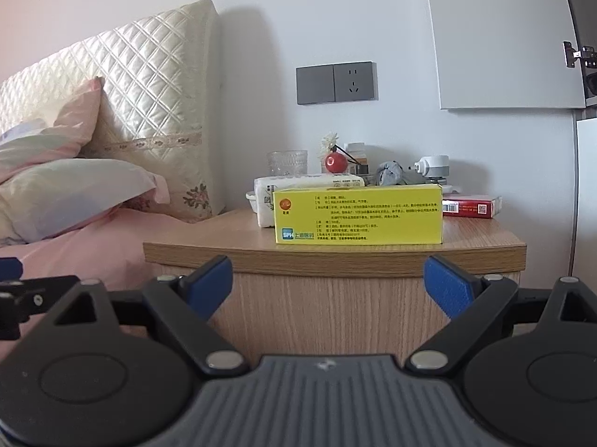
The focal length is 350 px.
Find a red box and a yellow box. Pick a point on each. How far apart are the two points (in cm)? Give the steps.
Red box: at (475, 206), depth ≈ 41.0 cm
Yellow box: at (404, 213), depth ≈ 31.5 cm
Difference in the image plane ≈ 11.4 cm
Depth difference = 41.0 − 31.5 = 9.5 cm
Distance = √(difference in the image plane² + depth difference²) = √(11.4² + 9.5²) = 14.8 cm
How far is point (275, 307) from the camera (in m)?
0.34
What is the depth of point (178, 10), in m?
0.72
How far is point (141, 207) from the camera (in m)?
0.72
